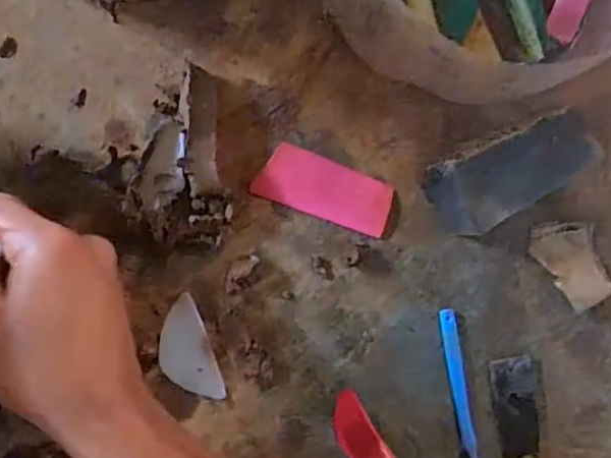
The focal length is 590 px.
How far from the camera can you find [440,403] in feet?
1.588

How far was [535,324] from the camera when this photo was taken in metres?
0.497

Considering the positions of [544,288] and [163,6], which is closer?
[163,6]

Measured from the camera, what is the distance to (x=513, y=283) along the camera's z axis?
0.494 metres

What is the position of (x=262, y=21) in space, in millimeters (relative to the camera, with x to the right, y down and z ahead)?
(-33, -159, 454)

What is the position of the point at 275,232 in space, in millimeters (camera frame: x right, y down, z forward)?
(-24, 3, 461)

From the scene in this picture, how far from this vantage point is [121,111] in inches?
17.53

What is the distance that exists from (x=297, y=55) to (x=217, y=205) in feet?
0.437

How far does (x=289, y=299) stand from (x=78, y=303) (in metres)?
0.207

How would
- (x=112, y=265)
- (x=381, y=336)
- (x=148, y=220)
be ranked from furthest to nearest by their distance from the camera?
1. (x=381, y=336)
2. (x=148, y=220)
3. (x=112, y=265)

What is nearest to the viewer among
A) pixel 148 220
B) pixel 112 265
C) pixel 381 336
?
pixel 112 265

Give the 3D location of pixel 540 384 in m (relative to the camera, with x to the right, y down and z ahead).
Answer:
(0.191, 0.127, 0.496)

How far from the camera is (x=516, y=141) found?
44.3 centimetres

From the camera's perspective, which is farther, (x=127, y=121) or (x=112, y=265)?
(x=127, y=121)

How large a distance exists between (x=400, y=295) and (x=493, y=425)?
0.129 metres

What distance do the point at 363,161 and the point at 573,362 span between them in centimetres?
24.3

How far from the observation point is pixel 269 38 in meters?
0.458

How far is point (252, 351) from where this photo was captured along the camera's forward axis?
1.498ft

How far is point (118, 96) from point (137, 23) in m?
0.057

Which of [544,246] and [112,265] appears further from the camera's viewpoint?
[544,246]

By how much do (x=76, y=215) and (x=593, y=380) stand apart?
0.435 m

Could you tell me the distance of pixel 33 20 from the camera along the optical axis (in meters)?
0.434

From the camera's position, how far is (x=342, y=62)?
0.470 m
